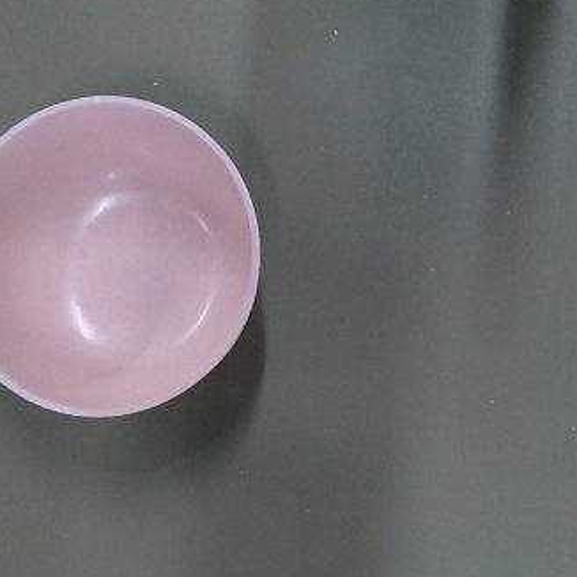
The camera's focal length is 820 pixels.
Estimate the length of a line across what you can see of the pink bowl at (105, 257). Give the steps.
Physical size ≈ 13.7 cm
Edges: (102, 96), (102, 416)
Size in the image = 416 − 96 = 320 px
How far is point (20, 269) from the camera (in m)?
0.377
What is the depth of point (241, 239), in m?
0.369
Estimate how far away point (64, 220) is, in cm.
38.8
